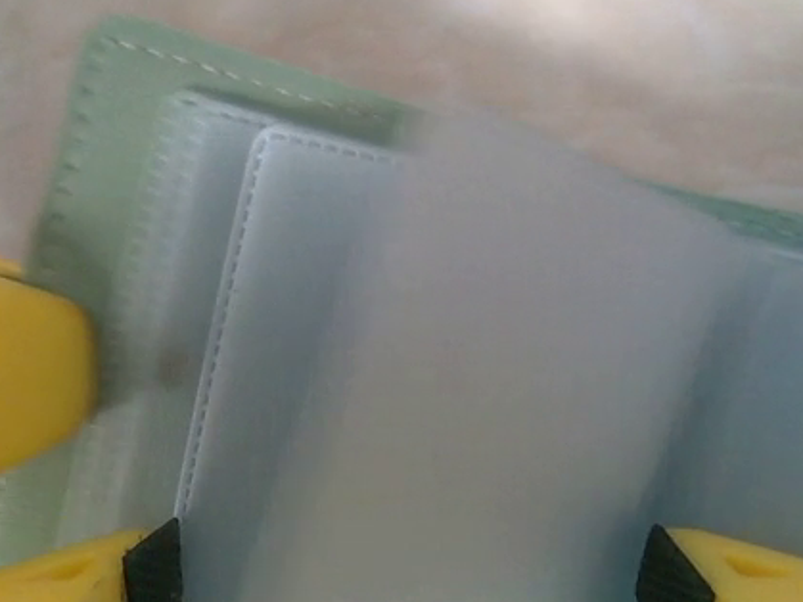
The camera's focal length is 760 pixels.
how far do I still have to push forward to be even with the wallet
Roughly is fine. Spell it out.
twelve millimetres
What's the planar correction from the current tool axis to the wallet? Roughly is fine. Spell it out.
two millimetres right and twenty-four millimetres up
